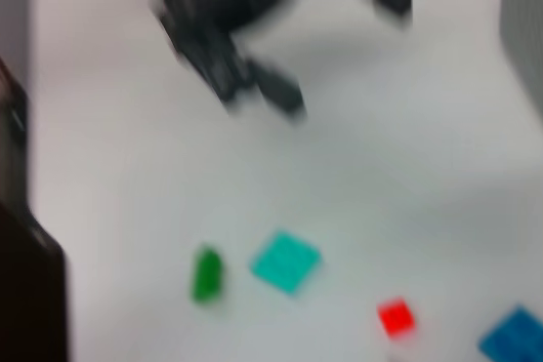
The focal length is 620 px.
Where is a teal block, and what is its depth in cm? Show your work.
Location: (287, 263)
Edges: (272, 286), (299, 239)
Size in the image = √((299 - 272)² + (286 - 239)²) = 54 px
Actual size ≈ 3.2 cm
Distance from the camera = focal length · actual size / size in the image = 620 · 3.2 / 54 = 36.7 cm
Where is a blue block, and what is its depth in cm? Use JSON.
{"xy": [523, 346], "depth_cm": 31.2}
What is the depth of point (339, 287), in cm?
35.2
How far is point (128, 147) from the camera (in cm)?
43.4
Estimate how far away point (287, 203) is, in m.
0.388
